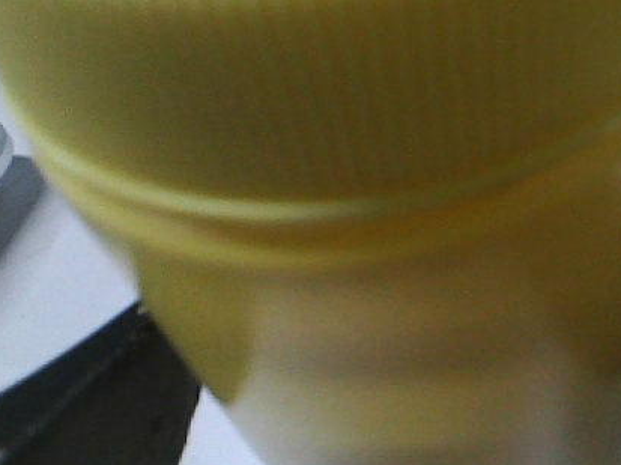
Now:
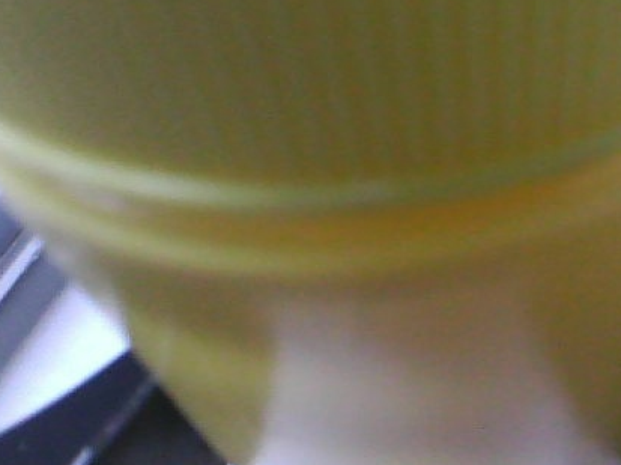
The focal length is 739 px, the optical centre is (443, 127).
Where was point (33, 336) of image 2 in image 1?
out of view
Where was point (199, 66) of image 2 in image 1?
out of view
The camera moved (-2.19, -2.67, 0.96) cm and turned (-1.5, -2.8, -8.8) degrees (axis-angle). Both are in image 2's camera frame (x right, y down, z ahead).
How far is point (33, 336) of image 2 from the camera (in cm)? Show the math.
Same point in image 1: out of view, so can't triangulate
Estimated depth ≈ 21.7 cm
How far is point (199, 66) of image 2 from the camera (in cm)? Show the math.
Same point in image 1: out of view, so can't triangulate
Estimated depth ≈ 3.9 cm
